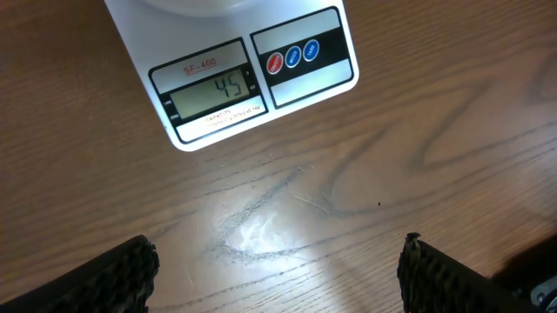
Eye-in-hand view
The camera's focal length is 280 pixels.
How far should the jaws open to grab the display? Give it in metres. Round it.
0.02 meters
distance from camera to the display? Give it in metres. Round it.
0.20 meters
I'd like the real length of the display, please. Give it in metres. Round it.
0.05 meters
Depth estimate for the scale, please. Give it in metres. Round it.
0.20 meters
